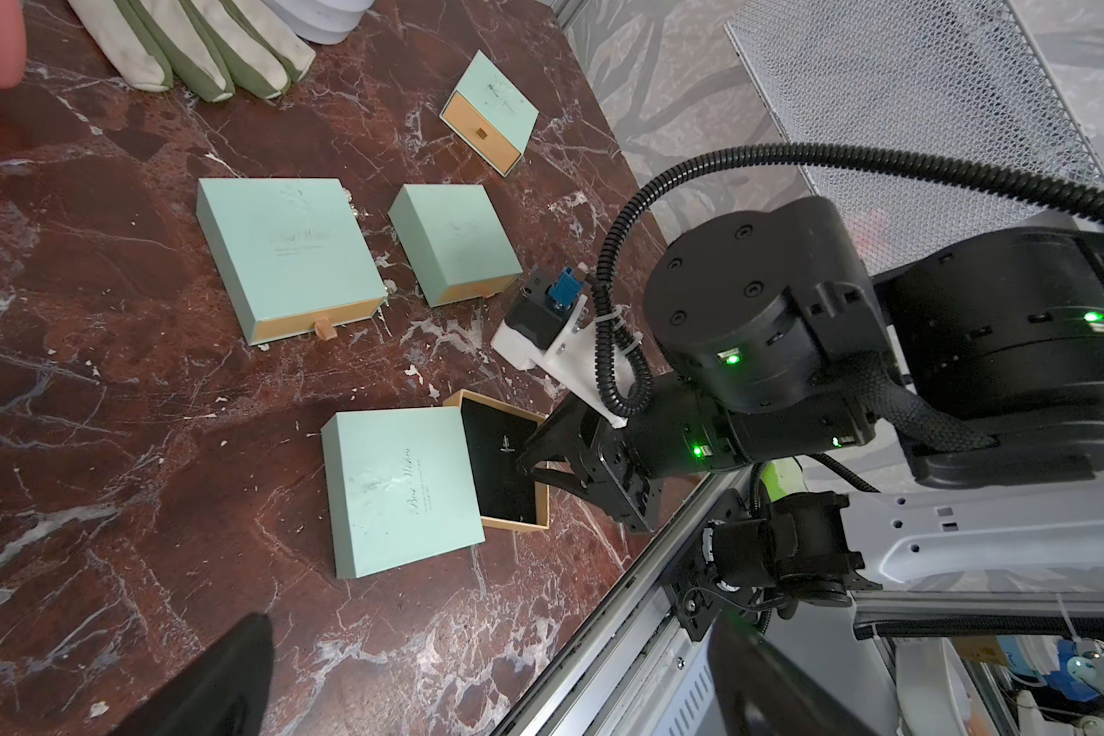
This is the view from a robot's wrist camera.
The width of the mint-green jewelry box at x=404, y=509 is 0.09 meters.
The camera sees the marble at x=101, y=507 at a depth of 0.22 meters.
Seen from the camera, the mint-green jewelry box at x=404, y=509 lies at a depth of 0.27 meters.
